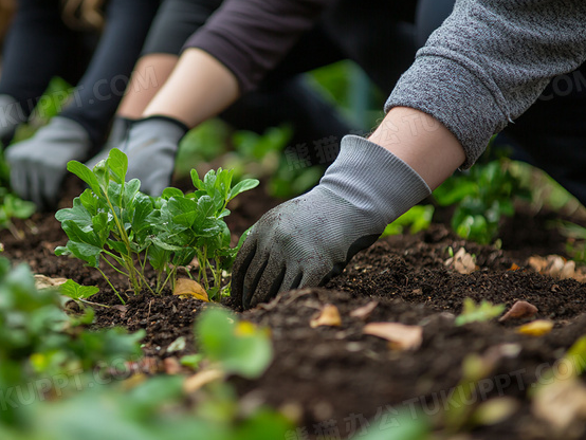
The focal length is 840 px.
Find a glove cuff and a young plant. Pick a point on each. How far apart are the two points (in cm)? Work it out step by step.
Glove cuff: at (373, 180), depth ≈ 75.9 cm
Young plant: at (149, 225), depth ≈ 73.5 cm
Difference in the image plane ≈ 20.6 cm
Depth difference = 75.9 − 73.5 = 2.4 cm
Total distance = √(difference in the image plane² + depth difference²) = √(20.6² + 2.4²) = 20.7 cm
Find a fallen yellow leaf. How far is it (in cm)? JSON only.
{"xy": [568, 405], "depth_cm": 48.5}
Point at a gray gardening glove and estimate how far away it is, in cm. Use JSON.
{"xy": [325, 222], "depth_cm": 75.0}
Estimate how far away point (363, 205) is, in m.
0.757
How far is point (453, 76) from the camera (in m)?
0.747
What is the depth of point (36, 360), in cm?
53.4
